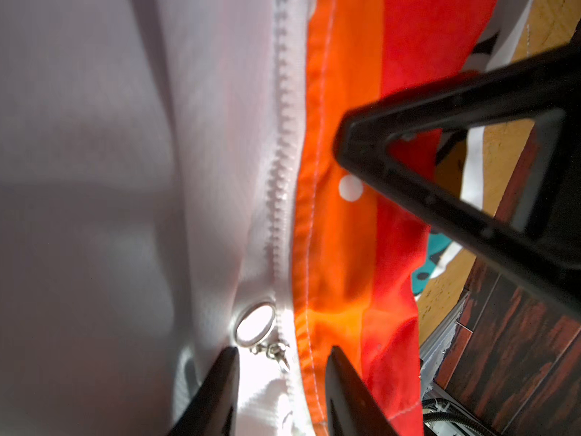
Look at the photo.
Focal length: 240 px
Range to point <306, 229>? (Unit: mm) ~87 mm
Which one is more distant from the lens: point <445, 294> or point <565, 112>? point <445, 294>
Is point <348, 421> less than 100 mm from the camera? yes
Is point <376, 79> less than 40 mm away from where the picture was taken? no
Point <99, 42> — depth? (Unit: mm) ~45 mm
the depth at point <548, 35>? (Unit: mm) ~244 mm
